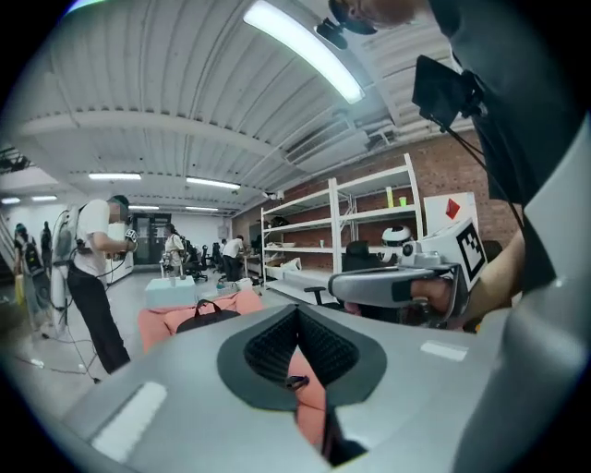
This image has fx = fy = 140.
farther of the spot at pixel (374,252) and the spot at pixel (205,231): the spot at pixel (205,231)
pixel of the backpack: (208,316)
